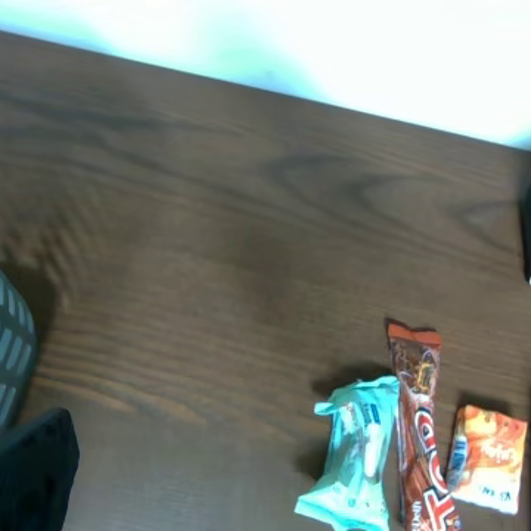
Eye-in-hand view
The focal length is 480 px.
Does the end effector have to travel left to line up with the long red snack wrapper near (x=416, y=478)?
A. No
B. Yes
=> A
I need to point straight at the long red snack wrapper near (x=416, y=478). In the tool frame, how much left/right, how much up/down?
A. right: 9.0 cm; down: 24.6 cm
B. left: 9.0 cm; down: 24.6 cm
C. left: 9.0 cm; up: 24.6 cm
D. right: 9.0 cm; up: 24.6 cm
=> A
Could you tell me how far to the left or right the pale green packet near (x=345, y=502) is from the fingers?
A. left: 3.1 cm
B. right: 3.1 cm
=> B
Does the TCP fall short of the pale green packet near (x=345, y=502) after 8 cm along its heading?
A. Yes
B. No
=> A
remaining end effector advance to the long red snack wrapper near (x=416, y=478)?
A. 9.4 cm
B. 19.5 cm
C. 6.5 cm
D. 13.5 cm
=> B
